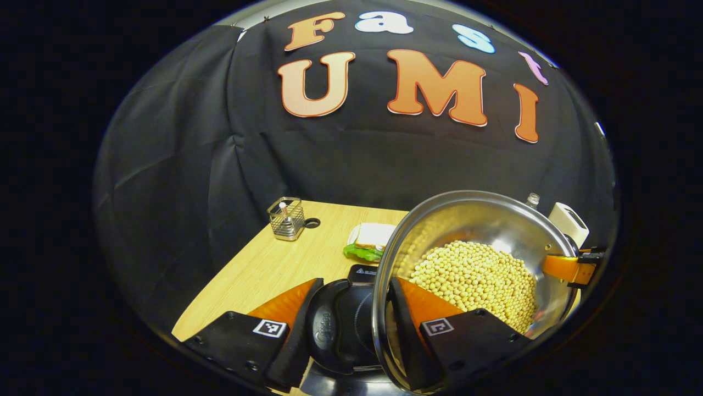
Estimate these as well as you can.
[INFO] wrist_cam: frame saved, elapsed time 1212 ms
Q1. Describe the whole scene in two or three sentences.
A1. A fisheye view shows a light wooden table with a shiny metal bowl full of small, round, pale yellow beans or balls. Black gripper fingers with orange parts are at the bottom, and a small wire basket and something that looks like a sandwich sit on the table. Behind it hangs a dark cloth with large letters spelling "Fast UMI".

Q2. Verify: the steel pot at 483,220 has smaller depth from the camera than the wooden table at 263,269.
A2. yes

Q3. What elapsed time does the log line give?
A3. The log line gives an elapsed time of 1212 ms.

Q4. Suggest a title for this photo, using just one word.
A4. Tabletop

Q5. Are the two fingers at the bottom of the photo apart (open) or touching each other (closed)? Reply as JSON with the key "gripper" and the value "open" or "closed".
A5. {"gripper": "open"}

